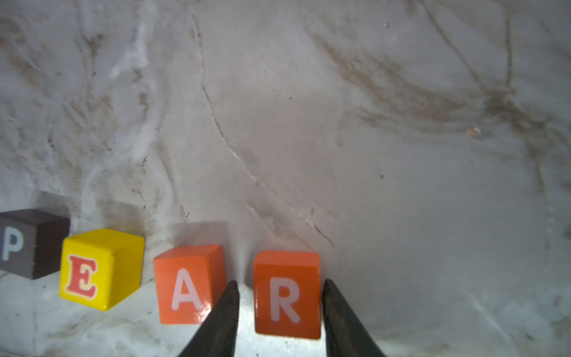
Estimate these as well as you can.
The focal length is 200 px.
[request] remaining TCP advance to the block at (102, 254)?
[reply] 6mm
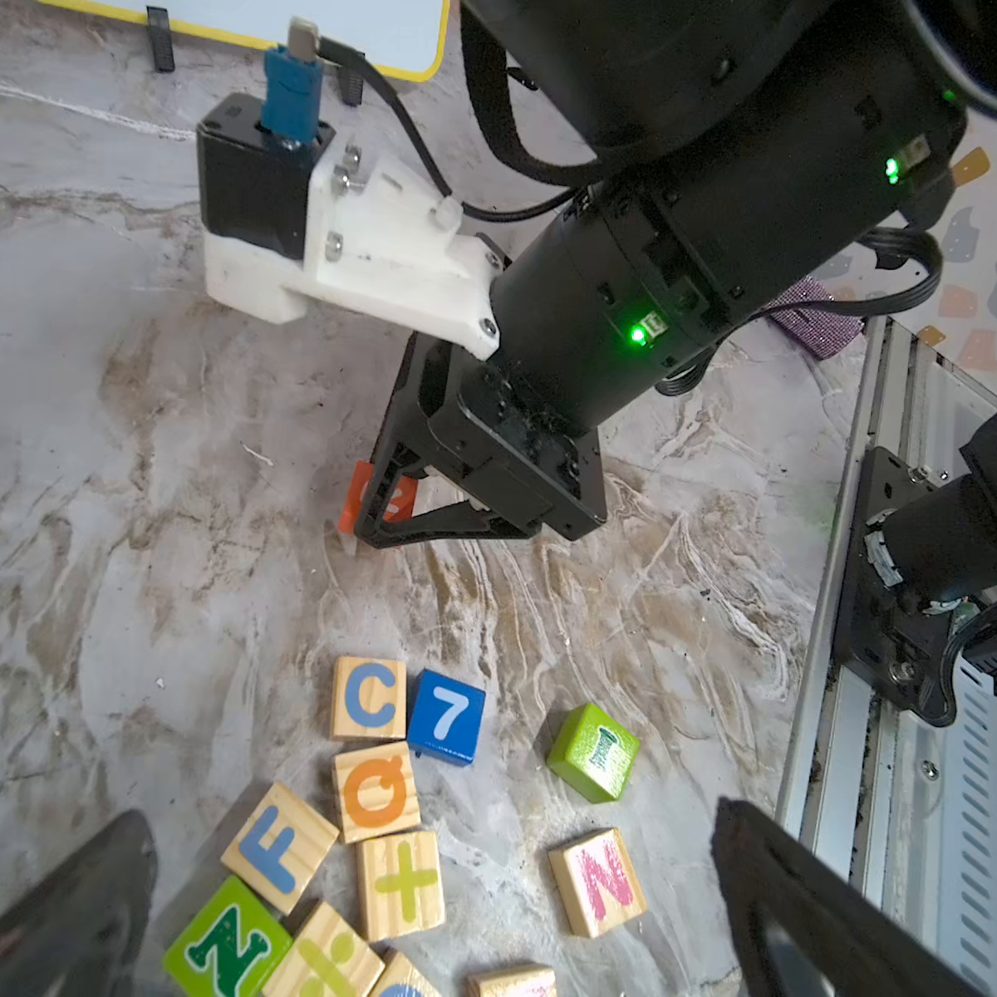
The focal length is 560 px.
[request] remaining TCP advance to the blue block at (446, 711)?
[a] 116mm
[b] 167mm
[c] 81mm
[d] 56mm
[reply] [a]
